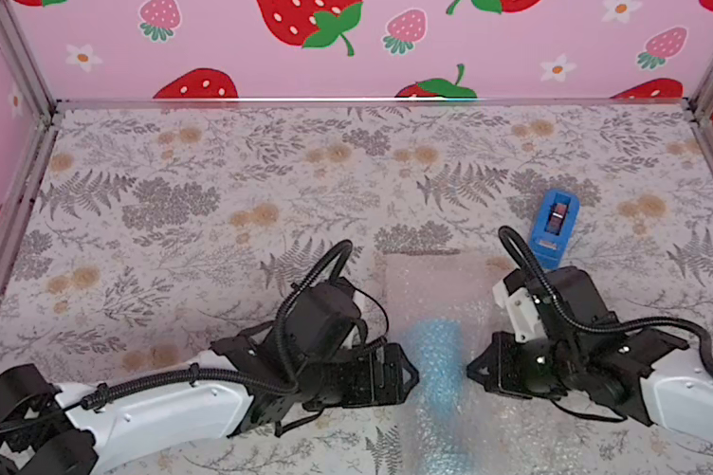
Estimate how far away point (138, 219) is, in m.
1.085
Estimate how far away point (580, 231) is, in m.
1.070
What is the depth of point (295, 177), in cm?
114.1
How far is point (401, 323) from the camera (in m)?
0.892
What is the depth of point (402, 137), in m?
1.195
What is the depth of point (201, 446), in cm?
86.3
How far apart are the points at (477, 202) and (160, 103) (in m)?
0.595
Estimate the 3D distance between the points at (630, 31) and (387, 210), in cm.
50.9
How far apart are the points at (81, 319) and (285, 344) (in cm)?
43.3
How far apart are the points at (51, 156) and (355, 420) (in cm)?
67.2
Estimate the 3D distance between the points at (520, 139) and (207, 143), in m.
0.539
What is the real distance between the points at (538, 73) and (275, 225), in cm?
54.3
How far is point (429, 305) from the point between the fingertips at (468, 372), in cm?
9.4
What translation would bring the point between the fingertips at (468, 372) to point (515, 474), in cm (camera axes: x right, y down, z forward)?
5.1, 11.5, -3.1
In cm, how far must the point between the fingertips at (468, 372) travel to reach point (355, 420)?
15.8
